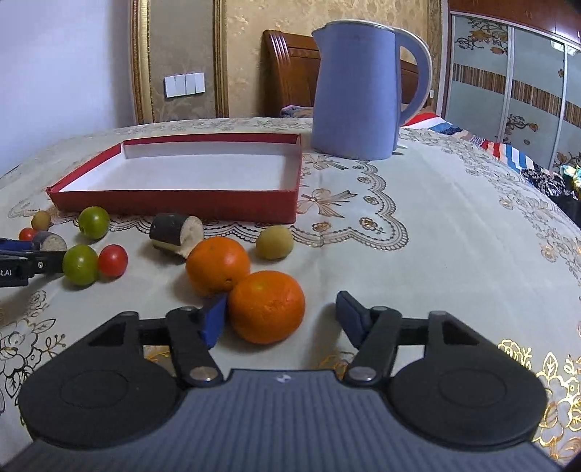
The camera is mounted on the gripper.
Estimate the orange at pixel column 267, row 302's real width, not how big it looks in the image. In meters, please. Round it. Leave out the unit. 0.04
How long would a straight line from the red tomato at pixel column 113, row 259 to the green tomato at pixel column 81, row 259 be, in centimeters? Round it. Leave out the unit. 3
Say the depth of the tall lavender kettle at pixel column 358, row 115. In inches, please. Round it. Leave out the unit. 15
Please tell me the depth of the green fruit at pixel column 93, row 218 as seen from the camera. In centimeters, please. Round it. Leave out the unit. 22
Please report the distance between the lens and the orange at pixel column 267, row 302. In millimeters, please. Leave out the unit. 135
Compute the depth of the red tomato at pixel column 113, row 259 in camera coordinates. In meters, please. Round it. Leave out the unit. 0.18
